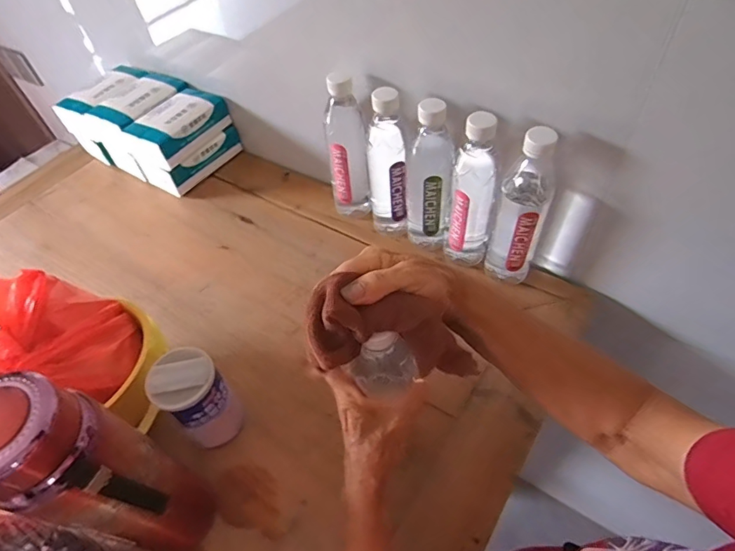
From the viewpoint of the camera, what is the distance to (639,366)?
651 mm

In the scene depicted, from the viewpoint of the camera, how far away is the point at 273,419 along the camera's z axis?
0.547 meters

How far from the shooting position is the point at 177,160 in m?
0.753

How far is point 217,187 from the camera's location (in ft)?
2.641

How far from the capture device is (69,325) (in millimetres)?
455

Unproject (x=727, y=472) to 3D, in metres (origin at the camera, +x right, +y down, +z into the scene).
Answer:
(0.217, 0.118, 0.276)

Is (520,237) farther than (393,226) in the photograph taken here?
No

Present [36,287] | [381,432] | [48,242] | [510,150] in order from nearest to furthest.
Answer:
[381,432] → [36,287] → [510,150] → [48,242]

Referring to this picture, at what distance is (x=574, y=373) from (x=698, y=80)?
27.9cm

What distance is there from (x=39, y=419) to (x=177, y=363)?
0.587 ft

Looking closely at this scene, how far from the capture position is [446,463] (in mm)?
506

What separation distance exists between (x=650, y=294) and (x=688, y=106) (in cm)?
26.0

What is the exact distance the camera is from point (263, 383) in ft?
1.901

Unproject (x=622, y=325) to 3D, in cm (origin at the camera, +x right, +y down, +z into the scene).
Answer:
(35.3, 6.9, 63.5)

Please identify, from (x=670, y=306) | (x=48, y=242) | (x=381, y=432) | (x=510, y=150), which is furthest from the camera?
(x=48, y=242)

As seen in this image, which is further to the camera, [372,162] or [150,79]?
[150,79]

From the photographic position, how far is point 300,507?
48.3cm

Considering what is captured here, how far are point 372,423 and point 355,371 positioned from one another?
0.158ft

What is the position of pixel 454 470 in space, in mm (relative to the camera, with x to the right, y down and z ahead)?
(96, 214, 501)

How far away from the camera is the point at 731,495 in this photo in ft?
0.881

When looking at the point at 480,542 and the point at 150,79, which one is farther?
the point at 150,79

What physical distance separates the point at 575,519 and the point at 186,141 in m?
1.280

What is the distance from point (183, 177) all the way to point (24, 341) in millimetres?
418
